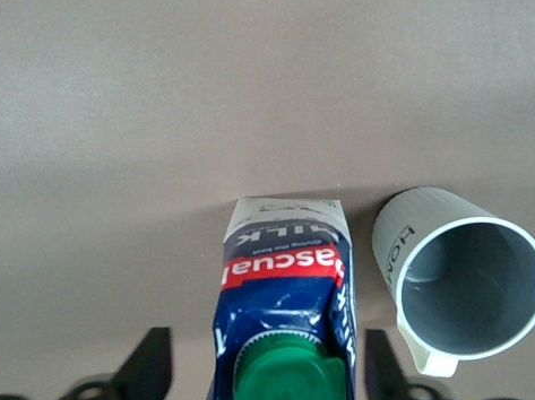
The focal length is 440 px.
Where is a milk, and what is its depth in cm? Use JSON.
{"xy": [285, 329], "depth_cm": 14.0}
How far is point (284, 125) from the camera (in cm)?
31.1
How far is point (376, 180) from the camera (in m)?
0.319
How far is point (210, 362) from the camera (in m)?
0.352
